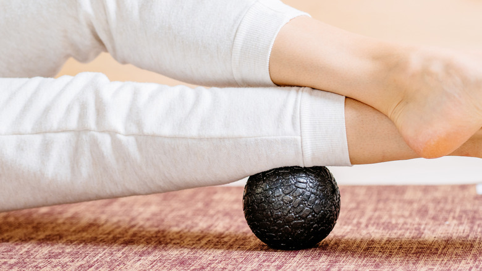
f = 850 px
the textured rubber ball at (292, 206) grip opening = 10.5 cm
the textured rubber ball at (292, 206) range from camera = 91.9 cm
